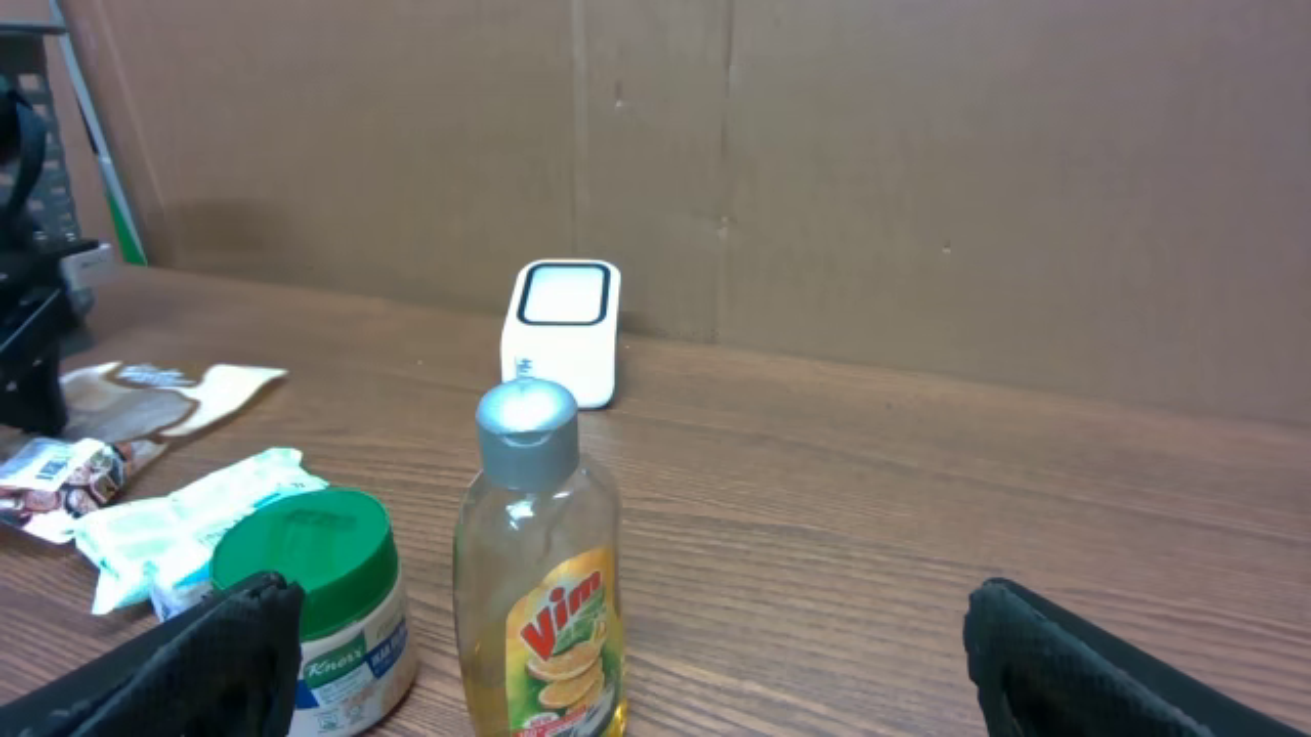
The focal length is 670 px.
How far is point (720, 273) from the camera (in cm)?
62.8
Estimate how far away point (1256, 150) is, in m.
0.457
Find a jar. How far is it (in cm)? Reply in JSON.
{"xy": [316, 539], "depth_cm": 26.2}
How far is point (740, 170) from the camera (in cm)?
58.3
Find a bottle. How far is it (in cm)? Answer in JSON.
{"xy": [539, 615], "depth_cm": 21.2}
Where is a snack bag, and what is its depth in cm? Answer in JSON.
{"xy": [144, 406], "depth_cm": 52.8}
